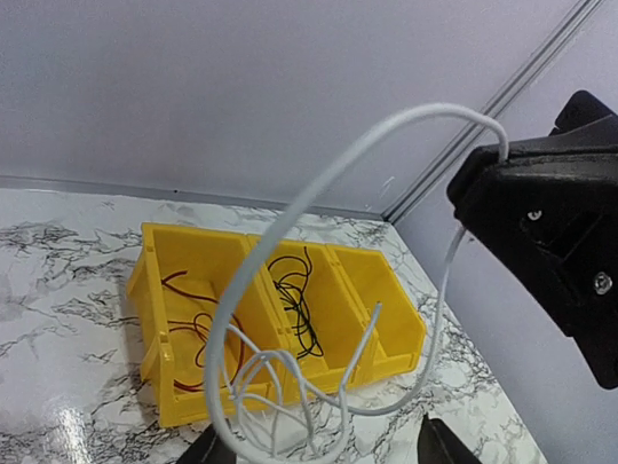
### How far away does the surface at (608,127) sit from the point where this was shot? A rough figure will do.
~4 inches

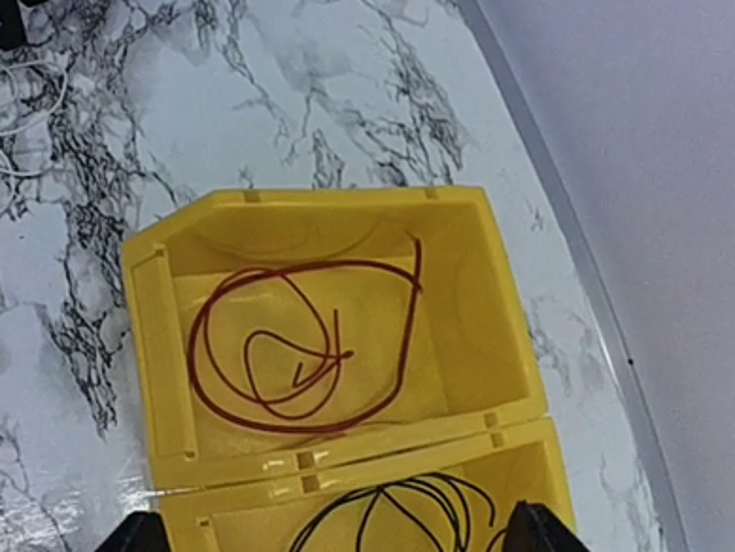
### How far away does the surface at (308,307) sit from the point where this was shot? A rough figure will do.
~14 inches

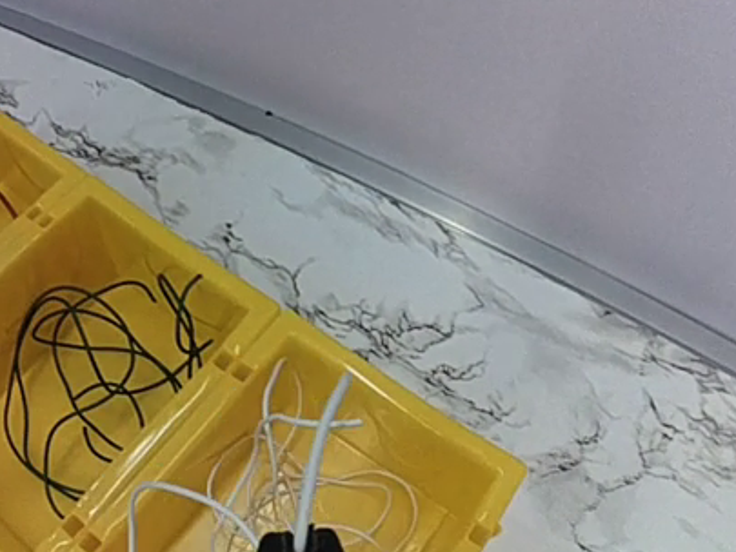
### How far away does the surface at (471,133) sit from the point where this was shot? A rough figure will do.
~15 inches

